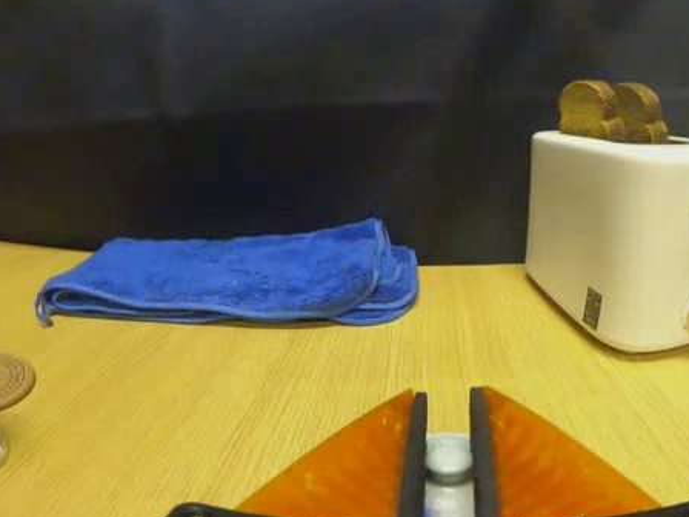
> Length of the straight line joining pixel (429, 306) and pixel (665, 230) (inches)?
9.0 in
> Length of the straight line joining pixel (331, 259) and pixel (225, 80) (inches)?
9.4 in
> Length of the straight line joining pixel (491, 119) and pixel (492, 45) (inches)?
3.5 in
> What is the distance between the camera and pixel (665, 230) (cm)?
26.3 cm
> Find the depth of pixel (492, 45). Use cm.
44.1 cm
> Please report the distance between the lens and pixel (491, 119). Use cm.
47.2 cm
